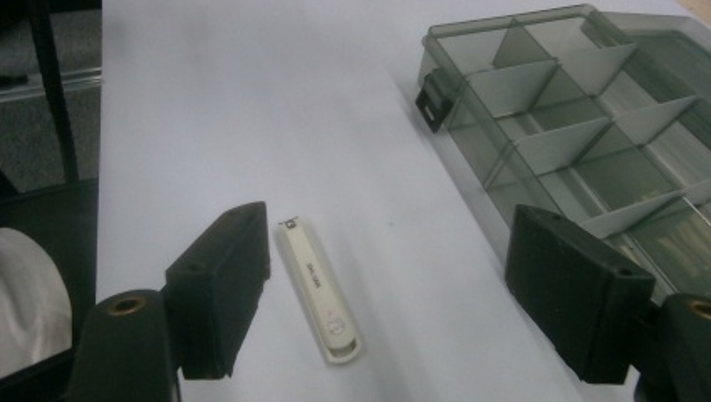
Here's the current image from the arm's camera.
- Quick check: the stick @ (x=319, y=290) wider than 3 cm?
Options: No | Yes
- No
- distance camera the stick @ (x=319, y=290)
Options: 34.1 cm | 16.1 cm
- 16.1 cm
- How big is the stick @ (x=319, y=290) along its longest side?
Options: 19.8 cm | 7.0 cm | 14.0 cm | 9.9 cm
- 7.0 cm
